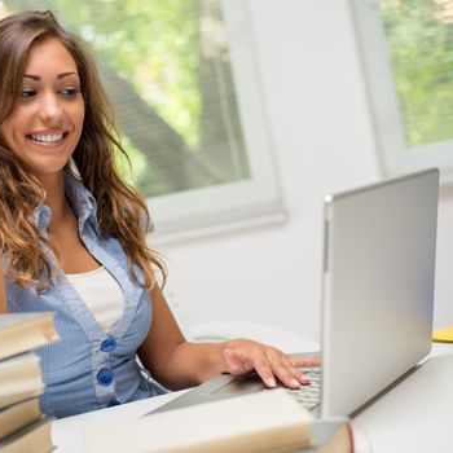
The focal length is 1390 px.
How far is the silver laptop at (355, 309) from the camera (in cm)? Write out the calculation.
Edge pixels: (158, 408), (437, 170)
Physical size ≈ 38.7 cm
Size in pixels = √((437 − 158)² + (408 − 170)²) = 367 px
Depth = focal length × physical size / size in pixels = 1390 × 38.7 / 367 = 146.6 cm
